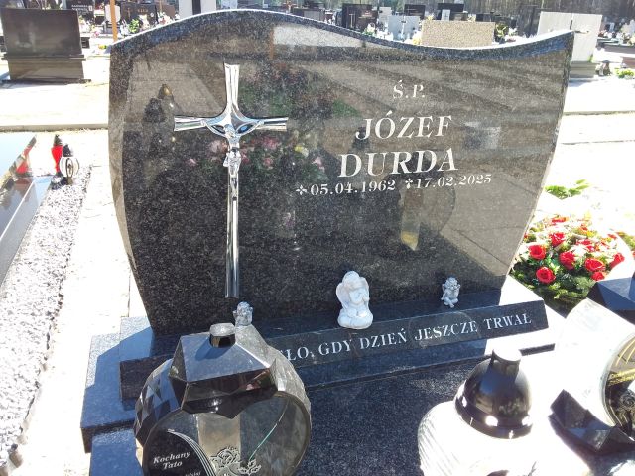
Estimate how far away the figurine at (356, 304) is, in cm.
128.0
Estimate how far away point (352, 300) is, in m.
1.244
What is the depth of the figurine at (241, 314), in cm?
123.6
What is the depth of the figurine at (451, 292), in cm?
140.0
